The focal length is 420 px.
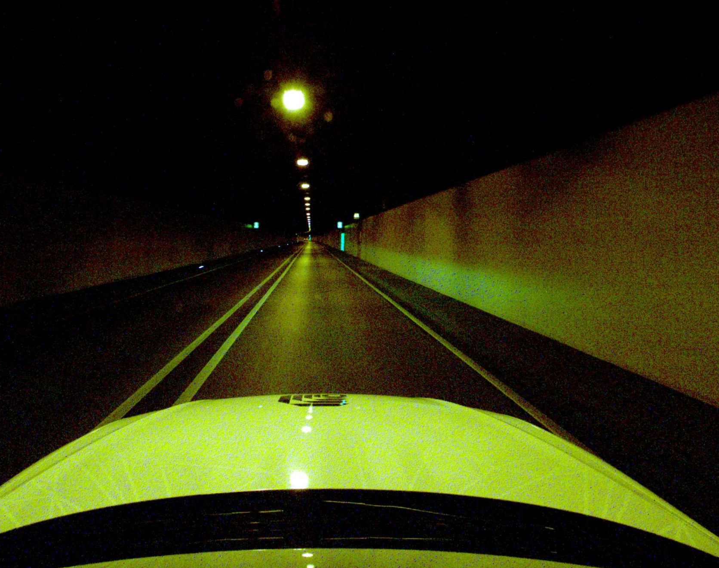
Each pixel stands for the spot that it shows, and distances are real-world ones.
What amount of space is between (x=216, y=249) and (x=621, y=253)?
24.6 metres

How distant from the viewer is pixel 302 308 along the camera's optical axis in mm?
9053

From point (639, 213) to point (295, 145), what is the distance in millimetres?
11997

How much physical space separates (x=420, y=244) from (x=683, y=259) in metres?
8.95

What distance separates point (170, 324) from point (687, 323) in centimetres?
701

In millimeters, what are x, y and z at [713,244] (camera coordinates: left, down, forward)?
(-2914, -353, 3869)

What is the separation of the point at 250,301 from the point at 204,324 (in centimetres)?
272

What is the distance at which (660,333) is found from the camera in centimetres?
446

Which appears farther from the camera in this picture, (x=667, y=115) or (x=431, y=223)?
(x=431, y=223)

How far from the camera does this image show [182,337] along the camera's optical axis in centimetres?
631

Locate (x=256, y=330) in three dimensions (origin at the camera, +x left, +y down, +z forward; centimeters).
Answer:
(174, 77, 694)

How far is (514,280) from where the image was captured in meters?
7.28

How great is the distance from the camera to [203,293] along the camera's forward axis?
11.4 m

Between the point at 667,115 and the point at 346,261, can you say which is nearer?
the point at 667,115

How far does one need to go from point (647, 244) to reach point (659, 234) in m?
0.16

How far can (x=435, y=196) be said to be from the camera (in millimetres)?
11511

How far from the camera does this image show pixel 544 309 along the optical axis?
21.1ft

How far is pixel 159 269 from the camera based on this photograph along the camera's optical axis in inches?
637

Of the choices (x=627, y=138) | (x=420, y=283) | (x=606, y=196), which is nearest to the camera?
(x=627, y=138)

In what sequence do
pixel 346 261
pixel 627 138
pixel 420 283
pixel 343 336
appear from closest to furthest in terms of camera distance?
1. pixel 627 138
2. pixel 343 336
3. pixel 420 283
4. pixel 346 261

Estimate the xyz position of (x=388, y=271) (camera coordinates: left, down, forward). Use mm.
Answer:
(-1096, -534, 17484)

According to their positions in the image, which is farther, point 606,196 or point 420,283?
point 420,283

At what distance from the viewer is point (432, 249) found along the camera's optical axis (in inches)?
463
